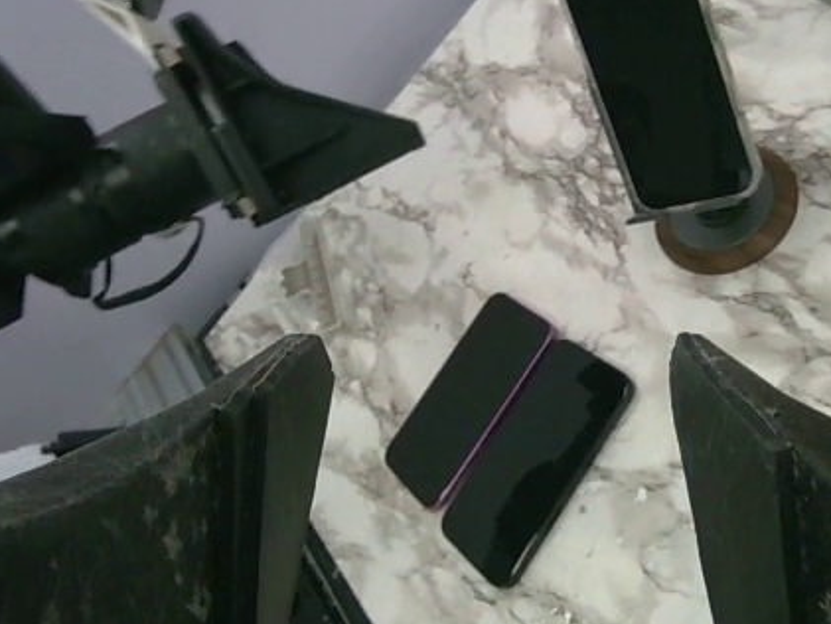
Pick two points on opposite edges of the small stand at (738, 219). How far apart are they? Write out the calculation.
True size ≈ 8.9 cm
Edges: (676, 263), (796, 179)
Apparent size = √((796 − 676)² + (263 − 179)²) = 146 px
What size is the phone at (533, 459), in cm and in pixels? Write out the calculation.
True size ≈ 14.6 cm
Edges: (469, 562), (598, 358)
Apparent size = √((598 − 469)² + (562 − 358)²) = 241 px
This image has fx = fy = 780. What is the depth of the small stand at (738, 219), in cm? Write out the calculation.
Depth = focal length × true size / apparent size = 780 × 8.9 / 146 = 47.5 cm
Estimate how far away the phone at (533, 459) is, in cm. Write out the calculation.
Depth = focal length × true size / apparent size = 780 × 14.6 / 241 = 47.3 cm
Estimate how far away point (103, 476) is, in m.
0.08
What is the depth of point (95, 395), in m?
0.79
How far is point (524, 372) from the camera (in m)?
0.51
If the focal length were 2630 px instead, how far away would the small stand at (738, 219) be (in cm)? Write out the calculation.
Depth = focal length × true size / apparent size = 2630 × 8.9 / 146 = 160.3 cm
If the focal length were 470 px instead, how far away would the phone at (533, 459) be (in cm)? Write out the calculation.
Depth = focal length × true size / apparent size = 470 × 14.6 / 241 = 28.5 cm
